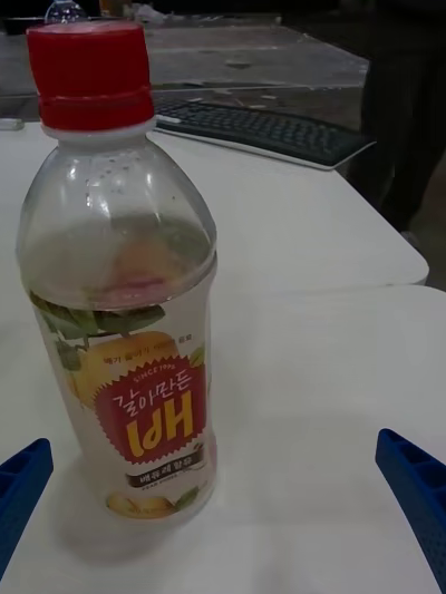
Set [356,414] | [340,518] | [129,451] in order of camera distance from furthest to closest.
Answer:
[356,414] → [340,518] → [129,451]

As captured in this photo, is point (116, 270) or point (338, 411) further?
point (338, 411)

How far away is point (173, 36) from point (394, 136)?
5.288m

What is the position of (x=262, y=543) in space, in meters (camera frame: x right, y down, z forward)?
(0.020, 0.123, 0.211)

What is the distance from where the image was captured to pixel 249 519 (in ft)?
0.724

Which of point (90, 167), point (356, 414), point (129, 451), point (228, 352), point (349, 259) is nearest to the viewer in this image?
point (90, 167)

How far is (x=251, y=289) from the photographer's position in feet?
1.264

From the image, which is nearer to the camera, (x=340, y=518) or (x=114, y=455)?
(x=114, y=455)

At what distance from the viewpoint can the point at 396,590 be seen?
0.637 ft

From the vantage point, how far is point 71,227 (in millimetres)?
129

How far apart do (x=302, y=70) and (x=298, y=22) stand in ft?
4.486

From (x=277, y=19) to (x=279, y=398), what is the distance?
606.7 centimetres

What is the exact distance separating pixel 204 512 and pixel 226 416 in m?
0.064

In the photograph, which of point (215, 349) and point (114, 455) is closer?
point (114, 455)

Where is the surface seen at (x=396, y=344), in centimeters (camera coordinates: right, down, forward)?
(12.9, 3.6, 32.8)

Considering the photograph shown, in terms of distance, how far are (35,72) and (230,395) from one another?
0.218m

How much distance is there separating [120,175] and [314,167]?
0.516 meters

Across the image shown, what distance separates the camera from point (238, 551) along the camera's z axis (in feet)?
0.682

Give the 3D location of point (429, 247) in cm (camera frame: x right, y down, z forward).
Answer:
(86.2, -20.3, 185.6)

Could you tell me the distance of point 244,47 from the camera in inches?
201.12

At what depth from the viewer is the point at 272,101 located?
3.705 m

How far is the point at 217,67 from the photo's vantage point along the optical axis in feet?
14.541

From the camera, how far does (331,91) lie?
3.953 meters
